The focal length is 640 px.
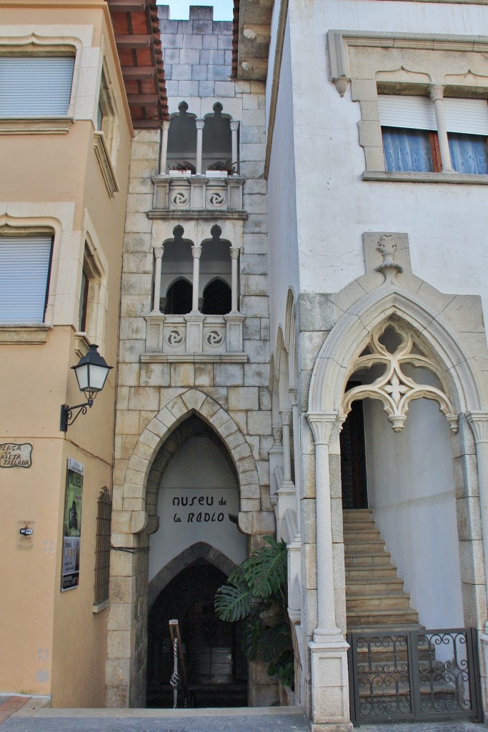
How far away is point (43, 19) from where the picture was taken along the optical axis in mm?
8102

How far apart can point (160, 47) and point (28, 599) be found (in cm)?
801

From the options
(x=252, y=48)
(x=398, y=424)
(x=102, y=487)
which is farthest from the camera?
(x=252, y=48)

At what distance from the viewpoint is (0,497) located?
21.1ft

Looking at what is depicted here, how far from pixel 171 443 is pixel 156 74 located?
580 cm

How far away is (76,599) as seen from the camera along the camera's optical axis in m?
7.04

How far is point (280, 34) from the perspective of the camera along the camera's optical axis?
8.12m

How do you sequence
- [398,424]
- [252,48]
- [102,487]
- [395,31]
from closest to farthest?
[398,424]
[395,31]
[102,487]
[252,48]

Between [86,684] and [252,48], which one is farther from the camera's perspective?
[252,48]

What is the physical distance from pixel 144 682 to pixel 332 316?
670cm

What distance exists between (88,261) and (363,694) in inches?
224

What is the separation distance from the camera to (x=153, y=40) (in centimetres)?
932

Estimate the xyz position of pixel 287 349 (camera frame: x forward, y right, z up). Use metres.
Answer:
(7.82, 0.53, 0.20)

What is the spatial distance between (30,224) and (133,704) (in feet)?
21.1

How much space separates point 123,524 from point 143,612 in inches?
65.2

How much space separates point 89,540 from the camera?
303 inches

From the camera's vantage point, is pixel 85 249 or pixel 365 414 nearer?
pixel 85 249

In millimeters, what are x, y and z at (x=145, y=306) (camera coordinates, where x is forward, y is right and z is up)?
(9844, -1513, 915)

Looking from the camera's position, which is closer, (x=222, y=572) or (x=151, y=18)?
(x=151, y=18)

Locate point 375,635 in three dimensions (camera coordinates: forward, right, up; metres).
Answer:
(5.43, 1.11, -2.28)

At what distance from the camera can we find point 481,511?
5.66 metres

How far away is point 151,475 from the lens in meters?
9.85

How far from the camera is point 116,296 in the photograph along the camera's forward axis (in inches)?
378
